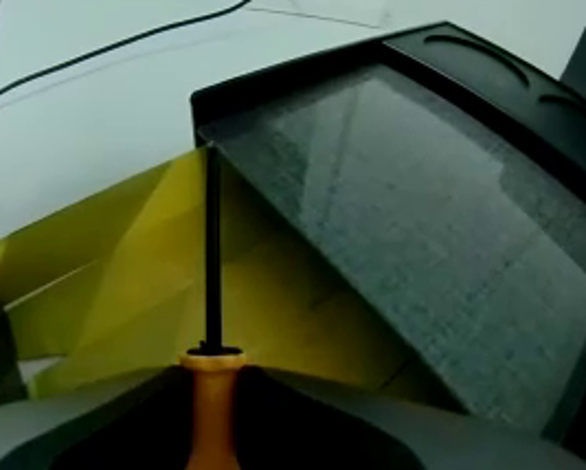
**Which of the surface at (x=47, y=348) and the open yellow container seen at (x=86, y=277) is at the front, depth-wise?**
surface at (x=47, y=348)

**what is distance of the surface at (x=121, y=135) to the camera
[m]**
0.230

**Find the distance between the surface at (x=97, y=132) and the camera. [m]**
0.230

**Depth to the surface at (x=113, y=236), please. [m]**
0.157

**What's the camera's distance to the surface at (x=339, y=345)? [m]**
0.161

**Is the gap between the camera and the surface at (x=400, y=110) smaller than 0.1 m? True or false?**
false

